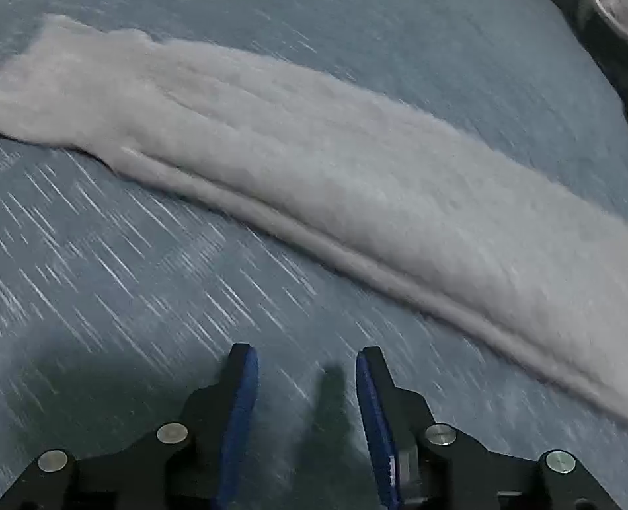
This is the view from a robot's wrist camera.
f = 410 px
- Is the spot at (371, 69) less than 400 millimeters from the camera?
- Yes
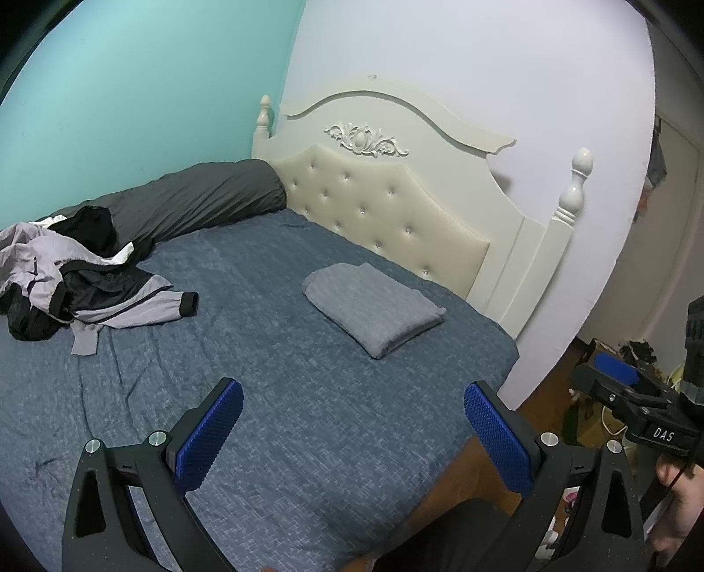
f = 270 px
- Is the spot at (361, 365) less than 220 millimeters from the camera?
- No
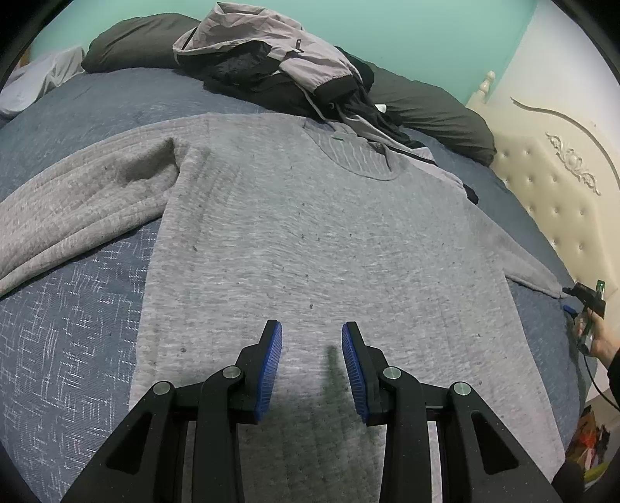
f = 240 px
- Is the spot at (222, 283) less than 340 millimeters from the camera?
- Yes
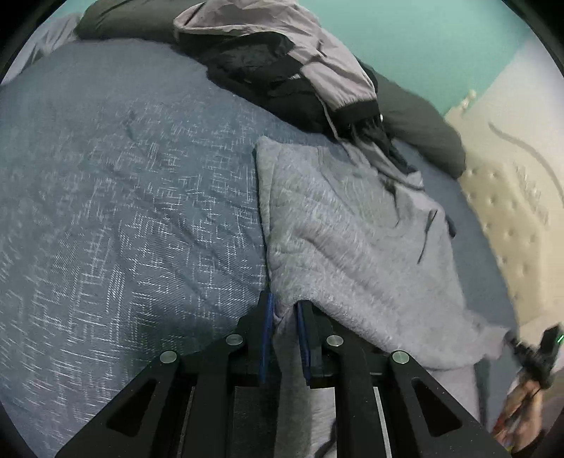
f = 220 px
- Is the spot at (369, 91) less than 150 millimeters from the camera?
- No
